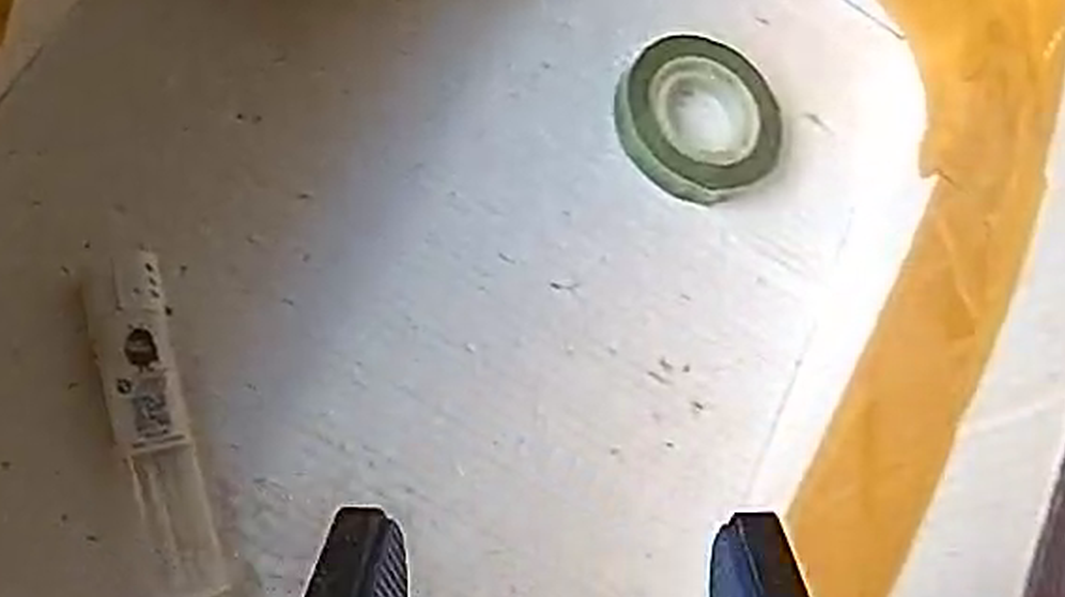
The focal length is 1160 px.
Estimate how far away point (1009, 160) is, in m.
0.264
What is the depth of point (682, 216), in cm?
32.1
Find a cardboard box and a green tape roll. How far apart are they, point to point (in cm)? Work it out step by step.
Cardboard box: at (47, 34), depth ≈ 27.5 cm
Green tape roll: at (695, 111), depth ≈ 33.3 cm
Offset across the image ≈ 17.3 cm
Depth offset = 33.3 − 27.5 = 5.8 cm
Straight-line distance = √(offset across the image² + depth offset²) = √(17.3² + 5.8²) = 18.2 cm
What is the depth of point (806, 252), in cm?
33.1
